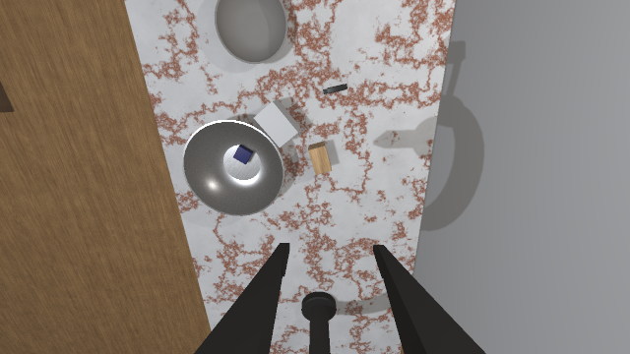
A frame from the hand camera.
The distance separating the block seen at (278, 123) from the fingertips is 25.9 centimetres.
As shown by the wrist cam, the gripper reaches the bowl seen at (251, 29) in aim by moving up.
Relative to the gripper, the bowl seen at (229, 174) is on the left.
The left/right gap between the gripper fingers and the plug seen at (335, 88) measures 1.7 centimetres right.
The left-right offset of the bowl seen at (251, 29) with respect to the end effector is 12.5 centimetres left.
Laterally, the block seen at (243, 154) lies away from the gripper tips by 15.6 centimetres left.
